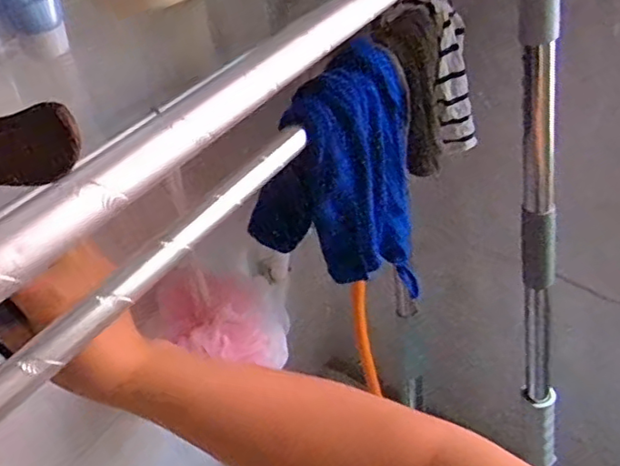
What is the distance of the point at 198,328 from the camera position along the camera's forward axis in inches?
19.38

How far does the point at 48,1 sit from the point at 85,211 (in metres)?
0.172

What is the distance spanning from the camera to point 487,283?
849mm

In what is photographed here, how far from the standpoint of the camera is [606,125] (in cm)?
66.4

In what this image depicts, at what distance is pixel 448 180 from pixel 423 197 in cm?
5.7

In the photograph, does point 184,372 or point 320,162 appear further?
point 320,162

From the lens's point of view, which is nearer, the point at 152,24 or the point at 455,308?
the point at 152,24

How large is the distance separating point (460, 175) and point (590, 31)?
21.5 cm

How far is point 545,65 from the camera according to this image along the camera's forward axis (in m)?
0.452

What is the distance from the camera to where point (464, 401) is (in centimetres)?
98.2

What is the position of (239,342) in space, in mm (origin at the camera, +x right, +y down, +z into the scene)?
(-58, 91, 494)

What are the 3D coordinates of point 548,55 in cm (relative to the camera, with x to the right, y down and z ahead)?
(18.0, -13.3, 45.0)

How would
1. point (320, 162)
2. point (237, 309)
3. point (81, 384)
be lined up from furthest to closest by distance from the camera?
1. point (237, 309)
2. point (320, 162)
3. point (81, 384)

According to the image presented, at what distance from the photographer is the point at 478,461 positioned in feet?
1.128

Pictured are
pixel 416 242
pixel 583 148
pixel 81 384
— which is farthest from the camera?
pixel 416 242

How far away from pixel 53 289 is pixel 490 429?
0.846 m

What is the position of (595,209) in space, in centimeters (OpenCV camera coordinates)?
(39.0, -3.2, 81.6)

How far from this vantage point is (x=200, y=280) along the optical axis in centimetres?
51.3

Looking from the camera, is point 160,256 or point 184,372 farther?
point 184,372

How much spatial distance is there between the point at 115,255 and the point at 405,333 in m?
0.641

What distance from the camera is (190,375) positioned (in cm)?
37.2

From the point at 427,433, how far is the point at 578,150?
0.522 meters

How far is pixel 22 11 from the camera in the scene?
289 millimetres
